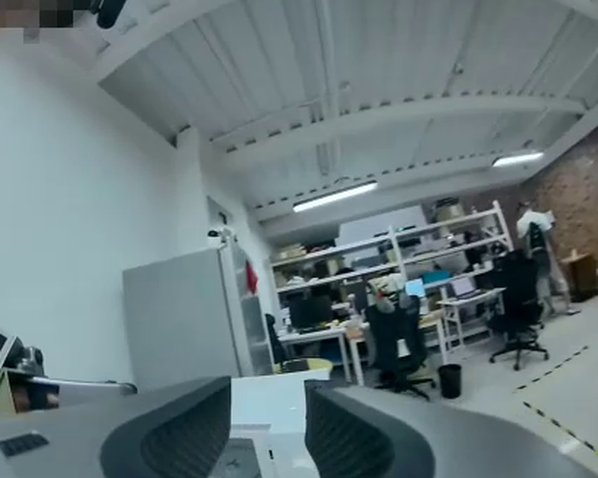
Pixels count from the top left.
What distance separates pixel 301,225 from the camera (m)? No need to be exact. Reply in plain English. It's about 4.3 meters away.
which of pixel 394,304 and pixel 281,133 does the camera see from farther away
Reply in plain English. That's pixel 281,133.
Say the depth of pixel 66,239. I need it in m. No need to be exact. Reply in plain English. Around 0.7 meters.
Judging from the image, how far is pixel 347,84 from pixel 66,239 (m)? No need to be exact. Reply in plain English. Straight line: 2.4 meters.
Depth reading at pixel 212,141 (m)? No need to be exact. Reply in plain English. About 2.2 meters.
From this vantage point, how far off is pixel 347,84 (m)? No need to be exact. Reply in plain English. The depth is 1.9 meters.
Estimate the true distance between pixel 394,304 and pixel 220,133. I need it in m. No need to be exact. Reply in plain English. approx 2.3 meters
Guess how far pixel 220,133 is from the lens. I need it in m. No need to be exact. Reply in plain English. Looks like 2.1 meters.
